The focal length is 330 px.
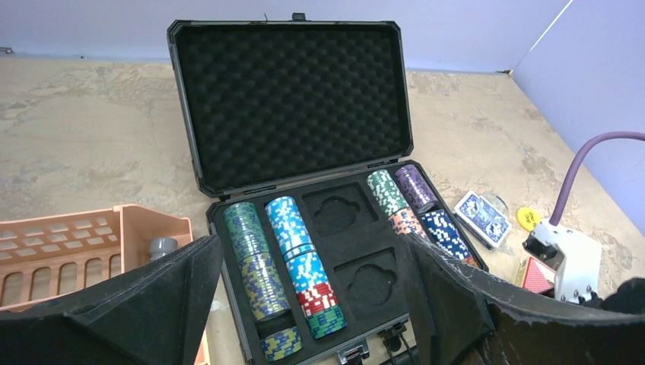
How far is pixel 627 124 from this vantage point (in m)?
0.689

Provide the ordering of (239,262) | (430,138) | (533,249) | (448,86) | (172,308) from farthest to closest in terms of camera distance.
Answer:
(448,86)
(430,138)
(239,262)
(533,249)
(172,308)

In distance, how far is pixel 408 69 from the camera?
0.778 m

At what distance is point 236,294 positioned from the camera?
0.344 meters

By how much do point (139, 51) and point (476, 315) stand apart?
69.0cm

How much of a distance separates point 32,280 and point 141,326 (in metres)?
0.383

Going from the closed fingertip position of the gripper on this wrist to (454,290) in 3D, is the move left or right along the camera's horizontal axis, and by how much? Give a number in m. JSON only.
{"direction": "right", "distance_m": 0.043}

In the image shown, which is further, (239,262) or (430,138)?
(430,138)

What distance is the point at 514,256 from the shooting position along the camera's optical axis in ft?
1.759

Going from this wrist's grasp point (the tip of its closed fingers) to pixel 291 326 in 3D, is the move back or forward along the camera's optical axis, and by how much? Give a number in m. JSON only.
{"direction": "forward", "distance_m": 0.197}

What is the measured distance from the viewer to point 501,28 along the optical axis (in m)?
0.785

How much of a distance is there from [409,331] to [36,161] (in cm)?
53.3

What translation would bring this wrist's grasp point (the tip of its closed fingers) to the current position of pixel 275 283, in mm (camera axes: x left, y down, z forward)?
(48, 79, 201)

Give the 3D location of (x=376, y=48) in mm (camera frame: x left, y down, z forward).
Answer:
(-75, -211, 501)

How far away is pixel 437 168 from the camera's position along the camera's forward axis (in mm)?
608

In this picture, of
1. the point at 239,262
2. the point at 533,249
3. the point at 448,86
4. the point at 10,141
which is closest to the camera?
the point at 533,249

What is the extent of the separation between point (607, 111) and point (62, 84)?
1.057 meters

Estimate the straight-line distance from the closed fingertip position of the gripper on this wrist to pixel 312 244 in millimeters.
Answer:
244

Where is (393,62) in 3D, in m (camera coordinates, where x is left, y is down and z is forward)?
(-0.105, -0.194, 0.514)

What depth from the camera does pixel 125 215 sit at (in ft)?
1.084

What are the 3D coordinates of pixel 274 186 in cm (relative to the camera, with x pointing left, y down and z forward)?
(7.0, 0.1, 43.6)

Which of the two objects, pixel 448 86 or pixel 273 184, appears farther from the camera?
pixel 448 86

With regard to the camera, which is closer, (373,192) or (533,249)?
(533,249)

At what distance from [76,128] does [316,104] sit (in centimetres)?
34.8

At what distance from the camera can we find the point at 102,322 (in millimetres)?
69

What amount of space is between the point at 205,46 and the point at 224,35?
28mm

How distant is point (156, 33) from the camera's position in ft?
1.878
